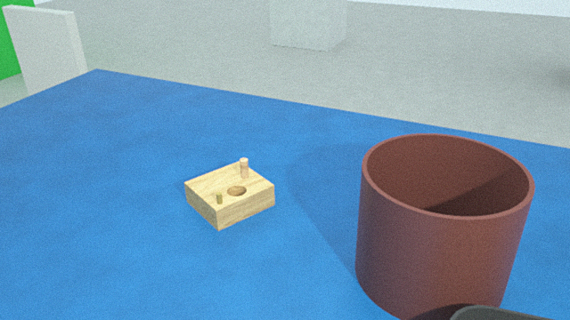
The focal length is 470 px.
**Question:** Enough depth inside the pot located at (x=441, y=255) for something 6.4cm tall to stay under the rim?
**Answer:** Yes.

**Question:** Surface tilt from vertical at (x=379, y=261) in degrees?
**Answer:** 0°.

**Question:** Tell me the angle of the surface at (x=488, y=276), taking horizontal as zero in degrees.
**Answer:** 90°.

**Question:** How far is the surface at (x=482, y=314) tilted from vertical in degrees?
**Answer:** 0°.

